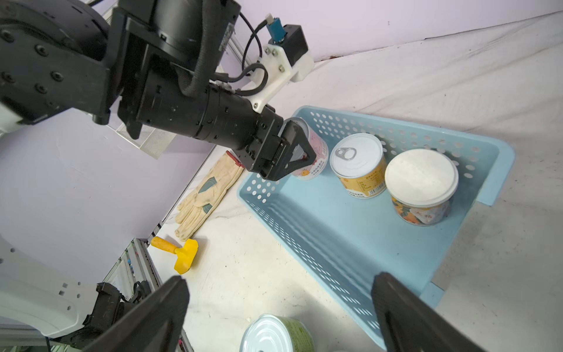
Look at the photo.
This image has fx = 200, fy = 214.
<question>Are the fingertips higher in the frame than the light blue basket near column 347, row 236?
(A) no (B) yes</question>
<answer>(A) no</answer>
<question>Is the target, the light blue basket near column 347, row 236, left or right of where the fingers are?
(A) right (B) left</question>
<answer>(A) right</answer>
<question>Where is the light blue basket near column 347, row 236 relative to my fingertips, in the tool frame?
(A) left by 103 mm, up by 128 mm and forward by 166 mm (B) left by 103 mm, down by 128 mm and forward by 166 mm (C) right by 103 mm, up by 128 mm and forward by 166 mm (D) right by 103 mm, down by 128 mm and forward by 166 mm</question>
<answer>(D) right by 103 mm, down by 128 mm and forward by 166 mm</answer>
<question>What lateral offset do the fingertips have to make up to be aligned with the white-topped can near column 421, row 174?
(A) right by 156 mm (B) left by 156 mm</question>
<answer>(A) right by 156 mm</answer>
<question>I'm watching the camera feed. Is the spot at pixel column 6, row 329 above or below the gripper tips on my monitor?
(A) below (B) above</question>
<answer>(A) below</answer>
